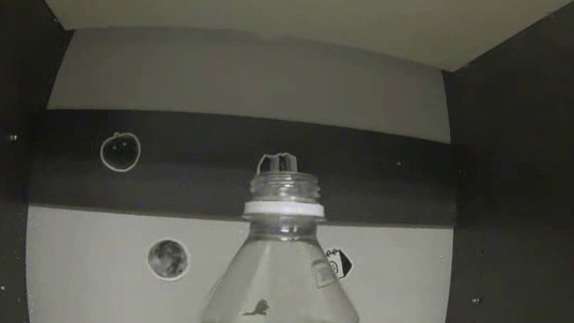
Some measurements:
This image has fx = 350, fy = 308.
Tell me the distance between the camera and pixel [523, 54].
1. 13.4 centimetres
2. 27.9 centimetres

2

Tell me the distance between the camera and pixel [82, 15].
1. 11.4 centimetres
2. 18.3 centimetres
3. 46.7 centimetres
4. 29.2 centimetres

4

Tell me the distance between the camera and pixel [138, 300].
1. 28.4 centimetres
2. 5.9 centimetres
3. 12.9 centimetres

1

Tell me the distance between the camera and pixel [72, 0].
1. 113.0 centimetres
2. 26.2 centimetres
3. 234.8 centimetres
4. 54.4 centimetres

2

Tell me the distance between the camera and pixel [27, 59].
1. 14.8 centimetres
2. 9.0 centimetres
3. 24.1 centimetres

3

Tell me the distance between the camera and pixel [523, 68].
1. 28.1 centimetres
2. 39.7 centimetres

1

What distance separates pixel [436, 127] from the camera?
1. 22.6 centimetres
2. 39.3 centimetres
3. 13.0 centimetres

2

In three-dimensional space, how far apart are pixel [82, 15] and pixel [523, 68]?
1. 96.9 centimetres
2. 21.5 centimetres
3. 10.1 centimetres
4. 45.7 centimetres

4

